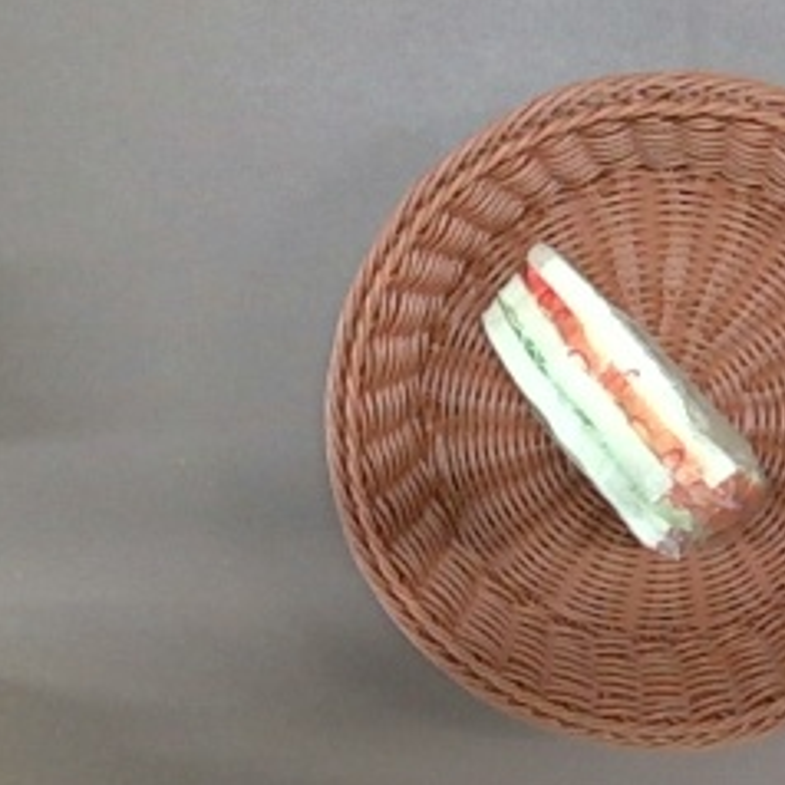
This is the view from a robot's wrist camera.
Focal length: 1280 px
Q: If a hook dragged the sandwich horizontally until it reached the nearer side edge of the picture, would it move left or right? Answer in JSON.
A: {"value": "right"}
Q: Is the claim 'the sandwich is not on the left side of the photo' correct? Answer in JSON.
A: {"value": "yes"}
